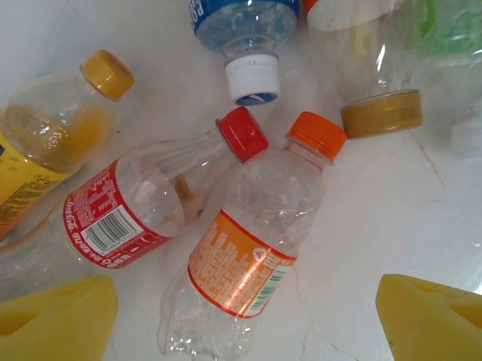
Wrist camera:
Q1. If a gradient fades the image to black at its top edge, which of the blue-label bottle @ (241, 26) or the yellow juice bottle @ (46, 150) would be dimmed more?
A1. The blue-label bottle

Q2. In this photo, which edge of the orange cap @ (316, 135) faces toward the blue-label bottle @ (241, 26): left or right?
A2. Left

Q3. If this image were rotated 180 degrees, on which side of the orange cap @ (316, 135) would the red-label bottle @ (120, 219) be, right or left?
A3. Right

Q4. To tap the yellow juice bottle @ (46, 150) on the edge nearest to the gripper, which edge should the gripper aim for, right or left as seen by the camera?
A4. Right

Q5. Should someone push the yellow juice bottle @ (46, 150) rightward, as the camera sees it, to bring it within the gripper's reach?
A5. Yes

